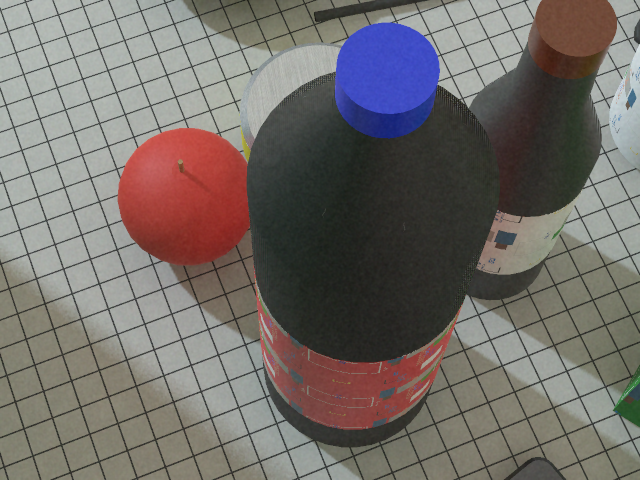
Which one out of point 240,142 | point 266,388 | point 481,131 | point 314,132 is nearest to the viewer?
point 314,132

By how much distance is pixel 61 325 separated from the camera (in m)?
0.66

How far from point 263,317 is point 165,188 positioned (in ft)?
0.40

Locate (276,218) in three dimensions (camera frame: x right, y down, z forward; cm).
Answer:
(-1.4, -0.7, 42.6)

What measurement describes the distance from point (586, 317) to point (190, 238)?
21.2 centimetres

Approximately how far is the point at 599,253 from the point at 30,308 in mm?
302

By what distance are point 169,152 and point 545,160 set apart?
0.20 meters

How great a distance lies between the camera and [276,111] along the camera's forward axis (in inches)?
17.50

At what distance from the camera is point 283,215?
42.2 centimetres

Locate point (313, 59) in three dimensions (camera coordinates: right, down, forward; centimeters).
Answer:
(-0.3, -9.7, 68.4)

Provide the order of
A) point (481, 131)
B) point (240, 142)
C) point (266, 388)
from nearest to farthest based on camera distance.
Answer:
point (481, 131) → point (266, 388) → point (240, 142)

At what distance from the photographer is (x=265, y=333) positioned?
54.8 cm

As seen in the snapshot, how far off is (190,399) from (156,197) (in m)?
0.11

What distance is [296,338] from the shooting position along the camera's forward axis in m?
0.50

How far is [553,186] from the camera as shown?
0.54 meters

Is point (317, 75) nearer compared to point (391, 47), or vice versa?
point (391, 47)

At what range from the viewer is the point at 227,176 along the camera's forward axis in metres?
0.63

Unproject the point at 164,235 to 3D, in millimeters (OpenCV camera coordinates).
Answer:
(-77, -2, 629)

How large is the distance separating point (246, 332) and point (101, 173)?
0.12 m

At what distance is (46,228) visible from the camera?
2.244ft

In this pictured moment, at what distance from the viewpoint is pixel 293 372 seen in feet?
1.80

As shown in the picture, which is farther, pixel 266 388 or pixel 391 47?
pixel 266 388
